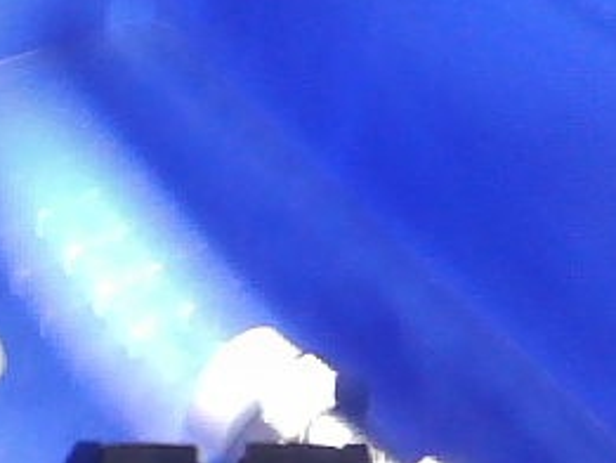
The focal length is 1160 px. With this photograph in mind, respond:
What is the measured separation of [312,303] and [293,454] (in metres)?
0.292

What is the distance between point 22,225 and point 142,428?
0.096 m

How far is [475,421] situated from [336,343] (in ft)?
0.164

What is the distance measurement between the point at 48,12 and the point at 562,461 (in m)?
0.259

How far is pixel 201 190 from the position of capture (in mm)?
426

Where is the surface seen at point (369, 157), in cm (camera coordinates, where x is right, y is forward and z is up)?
(2.2, 42.0, 2.7)

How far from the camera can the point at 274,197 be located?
0.428 meters

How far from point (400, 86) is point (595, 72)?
8.4 cm

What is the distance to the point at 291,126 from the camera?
0.449 metres

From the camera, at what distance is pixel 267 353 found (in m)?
0.334

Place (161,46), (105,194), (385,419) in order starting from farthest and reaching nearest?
(161,46) > (105,194) > (385,419)

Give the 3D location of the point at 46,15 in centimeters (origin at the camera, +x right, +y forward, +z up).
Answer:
(-10.6, 46.2, 8.8)

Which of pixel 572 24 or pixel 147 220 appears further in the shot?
pixel 147 220

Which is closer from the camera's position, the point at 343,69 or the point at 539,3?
the point at 539,3

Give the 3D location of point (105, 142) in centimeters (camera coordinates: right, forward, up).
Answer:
(-7.7, 43.8, 3.4)

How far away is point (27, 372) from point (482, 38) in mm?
173

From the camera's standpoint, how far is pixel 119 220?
0.410m

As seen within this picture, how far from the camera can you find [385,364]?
0.382 m

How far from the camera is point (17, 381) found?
356mm

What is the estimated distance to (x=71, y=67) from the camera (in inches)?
18.38

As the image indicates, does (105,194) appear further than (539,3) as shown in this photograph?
Yes

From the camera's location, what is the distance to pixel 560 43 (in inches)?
12.88

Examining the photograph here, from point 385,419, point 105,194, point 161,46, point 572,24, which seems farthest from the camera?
point 161,46
